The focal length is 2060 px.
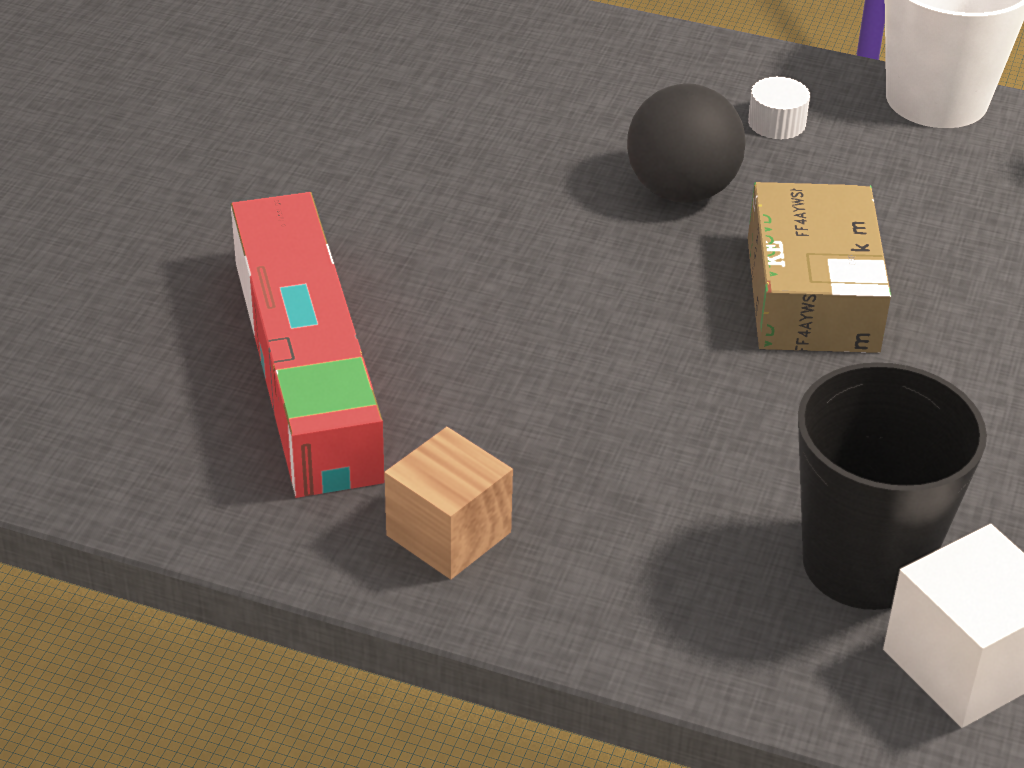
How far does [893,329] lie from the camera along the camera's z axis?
3.590 feet

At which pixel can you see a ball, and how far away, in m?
(686, 143), 1.127 m

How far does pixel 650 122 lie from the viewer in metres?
1.136

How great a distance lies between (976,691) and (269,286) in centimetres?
40.3

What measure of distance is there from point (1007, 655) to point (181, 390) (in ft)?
1.413

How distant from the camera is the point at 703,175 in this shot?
113.5 centimetres

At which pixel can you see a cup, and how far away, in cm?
(884, 446), 95.9 cm

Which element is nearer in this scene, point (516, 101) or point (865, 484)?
point (865, 484)

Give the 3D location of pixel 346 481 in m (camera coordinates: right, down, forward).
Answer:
(-0.080, 0.047, 0.992)

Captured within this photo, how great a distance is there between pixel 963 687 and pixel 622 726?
0.488 ft

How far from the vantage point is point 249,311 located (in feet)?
3.559

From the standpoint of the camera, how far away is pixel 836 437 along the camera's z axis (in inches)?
37.47

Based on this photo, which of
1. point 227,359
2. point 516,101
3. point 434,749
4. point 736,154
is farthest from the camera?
point 434,749

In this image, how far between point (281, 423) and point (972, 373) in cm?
35.9

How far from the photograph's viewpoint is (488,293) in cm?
111.0

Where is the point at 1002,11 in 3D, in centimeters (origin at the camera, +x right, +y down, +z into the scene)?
(27.9, -21.2, 117.2)

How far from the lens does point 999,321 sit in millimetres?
1101

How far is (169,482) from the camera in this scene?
998 mm

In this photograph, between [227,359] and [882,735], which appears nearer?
[882,735]
